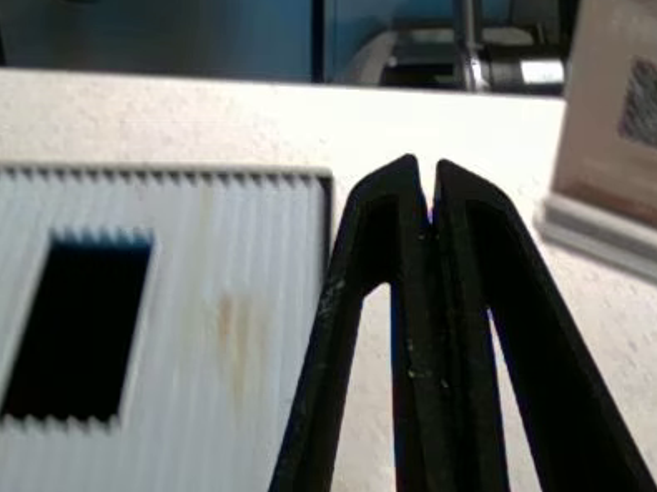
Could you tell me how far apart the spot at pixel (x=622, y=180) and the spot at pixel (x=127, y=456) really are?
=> 36.4 centimeters
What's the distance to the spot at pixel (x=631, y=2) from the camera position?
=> 47.9 centimeters
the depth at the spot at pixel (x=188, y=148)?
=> 59.6 centimeters
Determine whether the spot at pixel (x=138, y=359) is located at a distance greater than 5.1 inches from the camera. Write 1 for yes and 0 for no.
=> 1
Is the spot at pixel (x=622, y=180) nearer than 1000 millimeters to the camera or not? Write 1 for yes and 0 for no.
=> 1
